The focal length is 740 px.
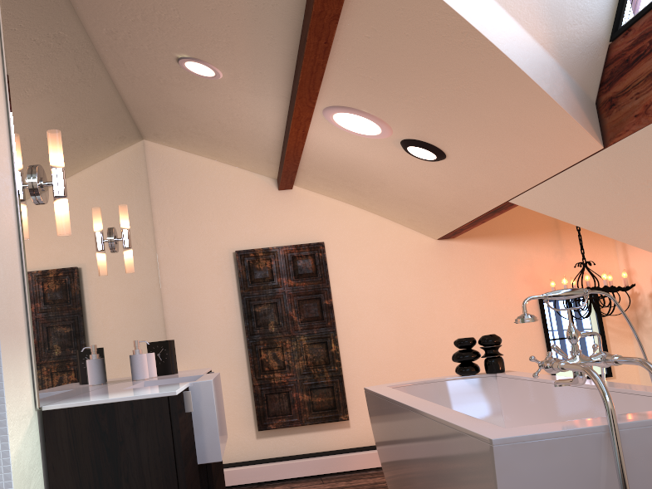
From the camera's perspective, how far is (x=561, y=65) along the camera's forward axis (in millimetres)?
2801

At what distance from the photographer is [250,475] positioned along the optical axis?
4.88m

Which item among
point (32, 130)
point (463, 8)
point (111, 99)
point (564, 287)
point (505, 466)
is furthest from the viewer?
point (564, 287)

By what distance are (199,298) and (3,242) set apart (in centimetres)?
338

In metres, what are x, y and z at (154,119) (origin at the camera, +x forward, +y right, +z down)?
(4.75, -1.11, -0.81)

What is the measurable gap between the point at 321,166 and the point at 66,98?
2079 mm

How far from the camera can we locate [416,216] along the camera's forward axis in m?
5.05

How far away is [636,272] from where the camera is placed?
17.6 feet

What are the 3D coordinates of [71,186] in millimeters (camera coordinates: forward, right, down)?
(2701, -943, -215)

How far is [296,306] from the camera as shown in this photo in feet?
17.2

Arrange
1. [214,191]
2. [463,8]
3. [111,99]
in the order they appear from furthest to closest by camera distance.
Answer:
1. [214,191]
2. [111,99]
3. [463,8]

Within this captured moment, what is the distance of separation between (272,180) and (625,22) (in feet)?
10.1

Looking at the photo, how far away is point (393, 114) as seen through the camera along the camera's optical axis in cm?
341

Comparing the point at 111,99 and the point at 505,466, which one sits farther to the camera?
the point at 111,99

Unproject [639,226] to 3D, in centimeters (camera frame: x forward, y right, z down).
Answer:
(316, 132, -8)

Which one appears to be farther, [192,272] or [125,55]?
[192,272]

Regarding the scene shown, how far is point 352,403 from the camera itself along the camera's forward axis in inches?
206

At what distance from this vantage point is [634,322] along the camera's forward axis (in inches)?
215

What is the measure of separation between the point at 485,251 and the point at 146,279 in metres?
2.50

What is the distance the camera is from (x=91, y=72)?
351 cm

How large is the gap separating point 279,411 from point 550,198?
250 centimetres

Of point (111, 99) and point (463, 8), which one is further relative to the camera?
point (111, 99)

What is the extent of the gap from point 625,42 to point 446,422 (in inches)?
60.0
